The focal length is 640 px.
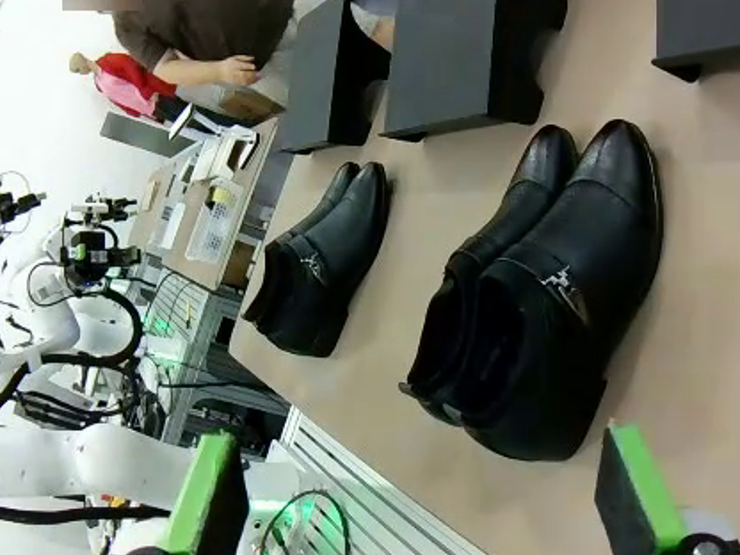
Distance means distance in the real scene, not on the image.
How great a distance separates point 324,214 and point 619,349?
0.507 m

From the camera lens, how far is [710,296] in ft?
1.288

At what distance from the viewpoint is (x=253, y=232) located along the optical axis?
2.090m

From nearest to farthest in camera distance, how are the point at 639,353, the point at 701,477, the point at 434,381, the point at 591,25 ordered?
1. the point at 701,477
2. the point at 639,353
3. the point at 434,381
4. the point at 591,25

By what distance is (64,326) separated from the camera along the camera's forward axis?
1145 mm

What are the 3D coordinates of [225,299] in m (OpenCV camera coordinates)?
(-0.486, 0.075, 2.111)

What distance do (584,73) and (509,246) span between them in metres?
0.220

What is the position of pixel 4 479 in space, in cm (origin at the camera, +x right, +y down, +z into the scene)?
(-55.0, 30.1, 82.1)

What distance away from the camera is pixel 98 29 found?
4367mm

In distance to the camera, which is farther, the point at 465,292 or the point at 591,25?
the point at 591,25

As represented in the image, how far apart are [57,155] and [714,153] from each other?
4.761 metres

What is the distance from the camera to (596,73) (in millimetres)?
562

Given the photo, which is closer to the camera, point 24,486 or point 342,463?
point 24,486

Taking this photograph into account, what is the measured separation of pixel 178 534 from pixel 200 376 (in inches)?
84.93

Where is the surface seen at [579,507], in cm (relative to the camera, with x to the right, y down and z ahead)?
(15.1, 16.9, 43.0)

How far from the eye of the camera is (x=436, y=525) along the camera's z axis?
769 mm

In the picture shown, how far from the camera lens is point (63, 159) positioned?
4.351m

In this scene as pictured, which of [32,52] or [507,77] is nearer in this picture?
[507,77]

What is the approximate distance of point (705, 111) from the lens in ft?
1.437

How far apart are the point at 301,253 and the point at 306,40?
1.558 feet

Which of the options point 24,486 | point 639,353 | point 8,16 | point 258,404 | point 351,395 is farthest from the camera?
point 8,16

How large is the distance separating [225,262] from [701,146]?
1.788 m

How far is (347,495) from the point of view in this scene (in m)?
0.967
